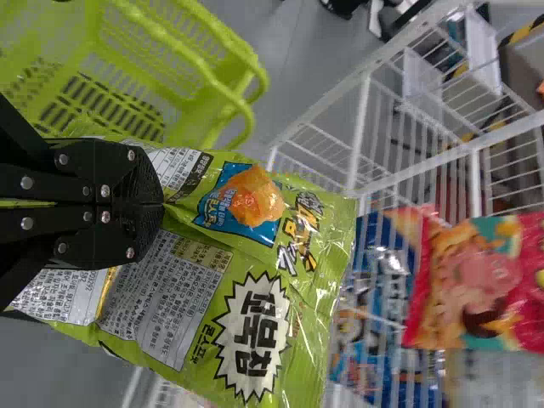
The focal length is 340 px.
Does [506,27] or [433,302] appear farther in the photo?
[506,27]

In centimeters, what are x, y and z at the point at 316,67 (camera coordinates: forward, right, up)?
(189.0, 23.1, 76.3)

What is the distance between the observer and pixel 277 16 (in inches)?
71.96

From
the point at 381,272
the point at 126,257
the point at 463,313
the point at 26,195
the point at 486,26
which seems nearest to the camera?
the point at 26,195

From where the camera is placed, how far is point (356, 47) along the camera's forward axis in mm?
2133

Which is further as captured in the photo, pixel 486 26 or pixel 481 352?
pixel 486 26

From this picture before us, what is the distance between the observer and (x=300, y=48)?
1860 mm

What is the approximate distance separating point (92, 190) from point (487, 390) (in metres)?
0.40

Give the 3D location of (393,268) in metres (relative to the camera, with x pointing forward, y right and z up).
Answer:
(0.466, 0.164, -0.092)

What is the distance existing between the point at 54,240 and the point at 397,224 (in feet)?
1.47

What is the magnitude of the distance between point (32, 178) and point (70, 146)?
0.83 inches

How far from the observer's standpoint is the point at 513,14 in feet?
7.23

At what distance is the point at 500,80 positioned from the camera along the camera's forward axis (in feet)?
4.25

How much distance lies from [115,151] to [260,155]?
1.43 m

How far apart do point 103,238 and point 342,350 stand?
1.493 ft

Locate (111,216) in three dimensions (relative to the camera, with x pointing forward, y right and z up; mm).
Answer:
(132, -65, -6)

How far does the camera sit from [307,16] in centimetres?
195.6

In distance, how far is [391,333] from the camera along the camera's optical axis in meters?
0.46

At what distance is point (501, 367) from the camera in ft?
1.09

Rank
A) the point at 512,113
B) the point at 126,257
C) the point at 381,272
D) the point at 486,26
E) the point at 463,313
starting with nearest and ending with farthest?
1. the point at 126,257
2. the point at 463,313
3. the point at 381,272
4. the point at 512,113
5. the point at 486,26

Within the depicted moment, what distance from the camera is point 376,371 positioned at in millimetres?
461

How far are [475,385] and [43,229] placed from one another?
413 millimetres

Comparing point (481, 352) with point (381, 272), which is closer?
point (481, 352)
